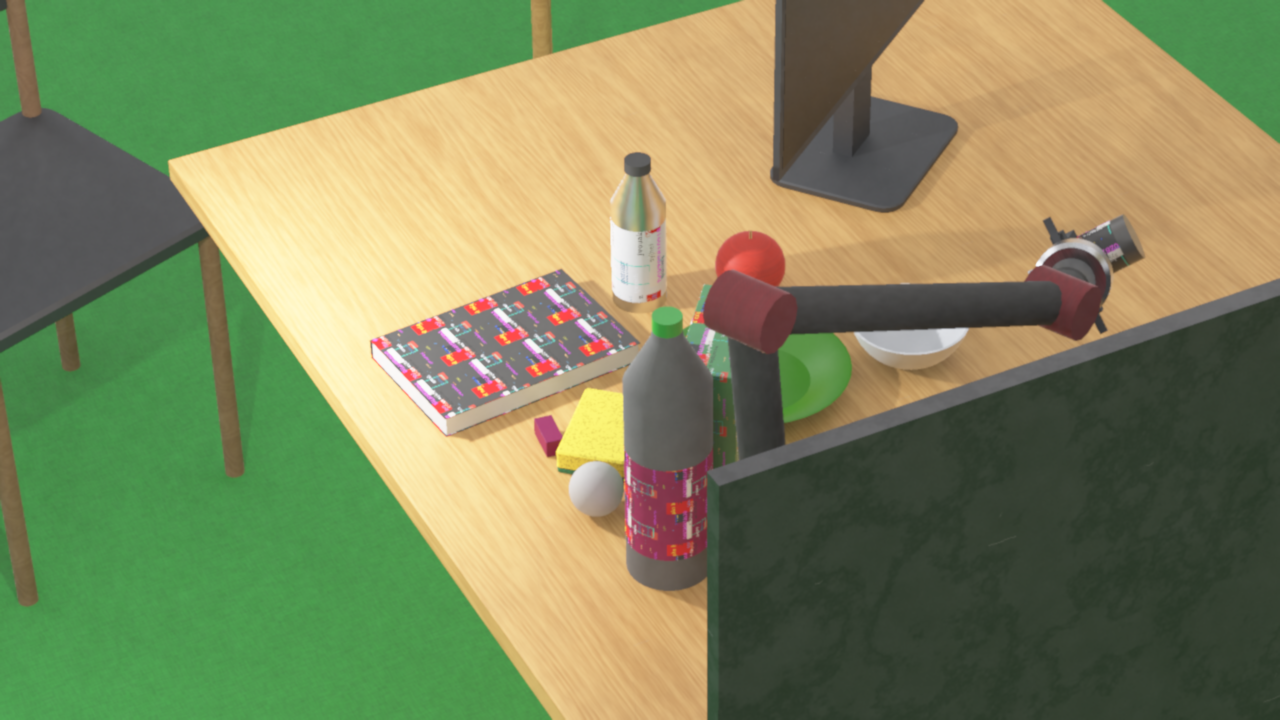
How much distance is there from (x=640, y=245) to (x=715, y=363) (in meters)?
0.39

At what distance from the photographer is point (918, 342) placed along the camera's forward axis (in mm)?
3448

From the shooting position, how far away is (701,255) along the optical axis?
359.2 centimetres

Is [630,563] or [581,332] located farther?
[581,332]

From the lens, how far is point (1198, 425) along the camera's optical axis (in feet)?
8.75

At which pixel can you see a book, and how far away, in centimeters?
(504, 351), 341.0 centimeters

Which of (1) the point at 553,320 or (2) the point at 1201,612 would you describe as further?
(1) the point at 553,320

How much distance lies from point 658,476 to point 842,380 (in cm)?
39.4

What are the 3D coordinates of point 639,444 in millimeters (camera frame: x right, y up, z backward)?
(0, -82, -3030)

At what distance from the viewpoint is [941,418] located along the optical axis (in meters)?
2.51

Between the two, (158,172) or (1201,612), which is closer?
(1201,612)

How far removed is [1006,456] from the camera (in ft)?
8.44

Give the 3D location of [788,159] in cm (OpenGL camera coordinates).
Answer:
(16.6, 22.5, -349.9)

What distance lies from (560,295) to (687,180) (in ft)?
0.99

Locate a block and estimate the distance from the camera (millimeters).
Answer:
(548,434), 3300 millimeters

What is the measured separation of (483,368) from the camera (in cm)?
338.6

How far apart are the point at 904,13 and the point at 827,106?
23.2 cm

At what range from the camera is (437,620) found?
14.115 feet

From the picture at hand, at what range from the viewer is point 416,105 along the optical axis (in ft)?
12.65
